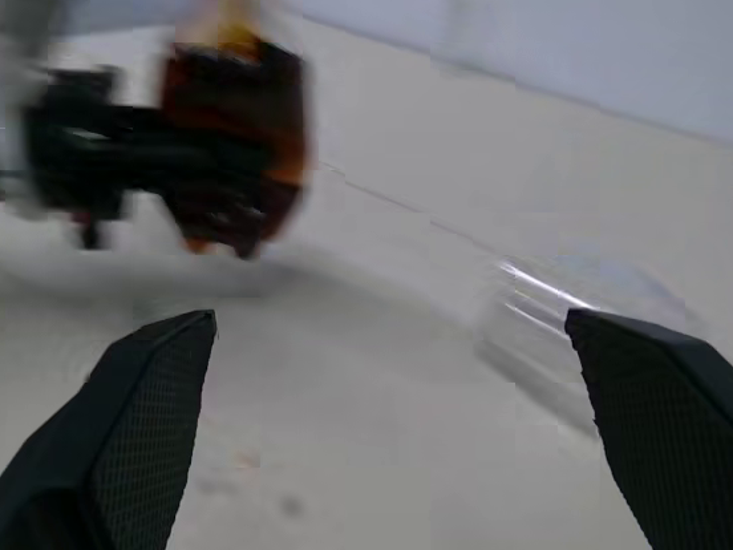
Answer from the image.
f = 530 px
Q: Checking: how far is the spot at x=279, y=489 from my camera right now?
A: Roughly 21.3 cm from the viewpoint.
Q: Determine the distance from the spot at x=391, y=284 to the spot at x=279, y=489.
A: About 15.0 cm, straight-line.
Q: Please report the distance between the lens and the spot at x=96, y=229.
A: The depth is 25.4 cm.
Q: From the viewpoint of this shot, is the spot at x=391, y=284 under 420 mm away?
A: yes
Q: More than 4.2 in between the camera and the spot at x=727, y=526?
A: no
